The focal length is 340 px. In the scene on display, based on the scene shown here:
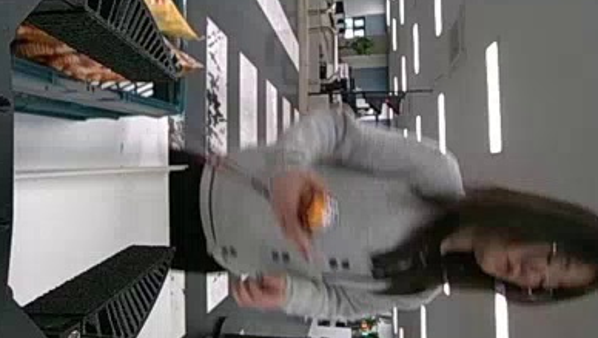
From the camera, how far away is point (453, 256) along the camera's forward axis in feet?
2.436

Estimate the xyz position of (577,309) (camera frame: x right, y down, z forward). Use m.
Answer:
(2.117, 1.070, 2.583)

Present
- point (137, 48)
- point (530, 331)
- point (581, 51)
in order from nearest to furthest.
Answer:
1. point (137, 48)
2. point (581, 51)
3. point (530, 331)

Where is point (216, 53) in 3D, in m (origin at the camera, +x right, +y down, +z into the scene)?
(-0.690, -0.969, 2.763)

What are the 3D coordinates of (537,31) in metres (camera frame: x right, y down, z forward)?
(2.172, -1.255, 3.042)

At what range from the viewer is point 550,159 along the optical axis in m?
2.859

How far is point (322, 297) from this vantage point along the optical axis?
0.843 m

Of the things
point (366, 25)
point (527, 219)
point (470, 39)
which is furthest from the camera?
point (366, 25)

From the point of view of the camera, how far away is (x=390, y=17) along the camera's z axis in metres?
10.119

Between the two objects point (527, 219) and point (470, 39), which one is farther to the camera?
point (470, 39)

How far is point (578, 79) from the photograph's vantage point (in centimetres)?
251.1

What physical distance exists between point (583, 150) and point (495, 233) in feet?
8.243

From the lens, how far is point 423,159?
0.728 meters

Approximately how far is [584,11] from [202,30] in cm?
282.6

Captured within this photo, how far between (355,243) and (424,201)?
17.5cm

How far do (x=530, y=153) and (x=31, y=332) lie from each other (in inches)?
150.24

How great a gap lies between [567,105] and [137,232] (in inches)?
126.27

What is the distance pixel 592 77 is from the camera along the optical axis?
2.368 metres

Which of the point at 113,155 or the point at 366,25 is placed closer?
the point at 113,155

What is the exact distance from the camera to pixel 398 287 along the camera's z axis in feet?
2.549

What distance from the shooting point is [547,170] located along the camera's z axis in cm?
289.3

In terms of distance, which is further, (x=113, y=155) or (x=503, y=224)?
(x=503, y=224)

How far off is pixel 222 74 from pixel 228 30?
0.481 metres
